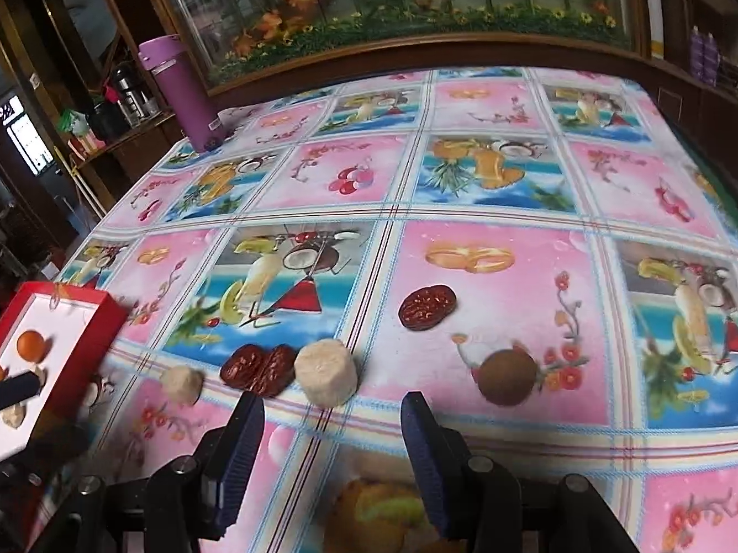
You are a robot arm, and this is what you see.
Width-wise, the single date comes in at 0.020m.
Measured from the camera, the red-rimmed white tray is 0.206m away.
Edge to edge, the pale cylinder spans 0.025m.
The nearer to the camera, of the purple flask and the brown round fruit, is the brown round fruit.
